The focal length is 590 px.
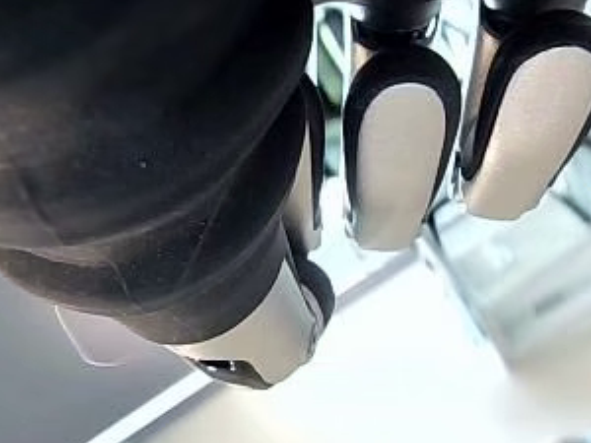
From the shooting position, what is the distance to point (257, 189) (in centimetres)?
7.3

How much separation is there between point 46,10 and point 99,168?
0.052 ft

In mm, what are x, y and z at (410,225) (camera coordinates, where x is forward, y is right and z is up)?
(122, 24, -1)

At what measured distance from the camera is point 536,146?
0.383 ft

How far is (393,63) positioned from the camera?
9.9 centimetres

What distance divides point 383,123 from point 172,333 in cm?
5.0

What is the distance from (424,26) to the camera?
0.099 meters

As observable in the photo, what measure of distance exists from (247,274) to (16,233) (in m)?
0.031

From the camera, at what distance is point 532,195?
0.420 ft

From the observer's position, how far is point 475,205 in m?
0.131

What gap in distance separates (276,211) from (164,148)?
24 mm

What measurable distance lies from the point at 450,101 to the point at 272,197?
0.044 meters

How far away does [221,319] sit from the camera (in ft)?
0.283

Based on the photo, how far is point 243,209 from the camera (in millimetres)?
72

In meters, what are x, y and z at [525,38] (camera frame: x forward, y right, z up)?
(0.100, 0.039, 0.031)

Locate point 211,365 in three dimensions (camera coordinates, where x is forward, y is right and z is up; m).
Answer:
(0.100, -0.014, -0.024)

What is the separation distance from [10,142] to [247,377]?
0.069 m

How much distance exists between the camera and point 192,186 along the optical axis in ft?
0.200
